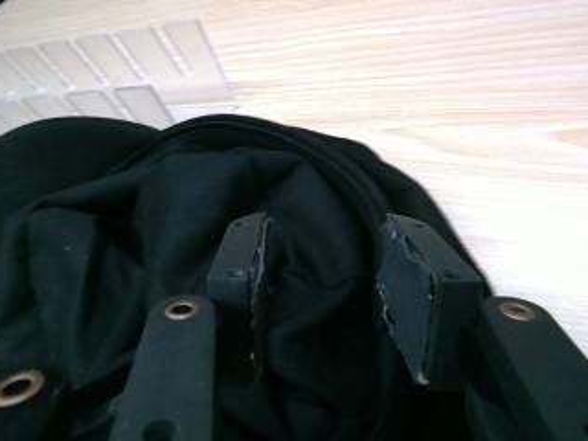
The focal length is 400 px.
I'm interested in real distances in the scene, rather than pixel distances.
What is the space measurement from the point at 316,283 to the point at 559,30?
234 mm

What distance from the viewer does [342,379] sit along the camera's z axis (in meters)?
0.127

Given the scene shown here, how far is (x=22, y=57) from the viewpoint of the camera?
31.2 centimetres

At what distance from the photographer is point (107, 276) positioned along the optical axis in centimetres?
18.1

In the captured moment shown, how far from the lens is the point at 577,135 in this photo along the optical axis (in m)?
0.202

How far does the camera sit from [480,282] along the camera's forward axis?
72mm

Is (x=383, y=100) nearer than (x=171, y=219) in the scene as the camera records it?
No

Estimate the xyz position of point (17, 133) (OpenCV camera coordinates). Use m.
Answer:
(-0.152, -0.048, 0.215)

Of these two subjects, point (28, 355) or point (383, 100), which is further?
point (383, 100)

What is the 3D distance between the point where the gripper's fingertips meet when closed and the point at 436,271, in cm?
4.2

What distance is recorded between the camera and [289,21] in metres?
0.347

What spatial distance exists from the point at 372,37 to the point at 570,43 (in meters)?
0.126

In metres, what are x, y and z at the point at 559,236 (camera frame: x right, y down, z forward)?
(0.117, 0.007, 0.176)

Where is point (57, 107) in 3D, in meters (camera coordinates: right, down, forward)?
(-0.149, -0.071, 0.247)

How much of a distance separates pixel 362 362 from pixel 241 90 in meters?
0.238

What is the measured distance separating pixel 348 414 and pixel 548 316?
75 mm

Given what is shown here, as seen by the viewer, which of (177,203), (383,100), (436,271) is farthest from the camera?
(383,100)

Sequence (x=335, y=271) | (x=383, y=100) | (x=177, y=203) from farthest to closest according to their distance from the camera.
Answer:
(x=383, y=100), (x=177, y=203), (x=335, y=271)

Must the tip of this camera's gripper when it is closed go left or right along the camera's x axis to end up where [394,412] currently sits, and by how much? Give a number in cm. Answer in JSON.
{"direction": "right", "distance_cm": 2.0}

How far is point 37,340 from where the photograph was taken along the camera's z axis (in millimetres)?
168

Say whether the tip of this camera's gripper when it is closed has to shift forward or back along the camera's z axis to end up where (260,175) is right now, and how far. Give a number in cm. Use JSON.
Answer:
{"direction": "forward", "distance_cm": 5.9}

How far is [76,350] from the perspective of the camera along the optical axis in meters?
0.156

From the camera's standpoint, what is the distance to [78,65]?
30.6 cm

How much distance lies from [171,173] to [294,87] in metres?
0.147

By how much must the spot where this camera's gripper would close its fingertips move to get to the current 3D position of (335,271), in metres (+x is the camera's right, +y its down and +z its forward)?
(0.008, 0.010, 0.034)
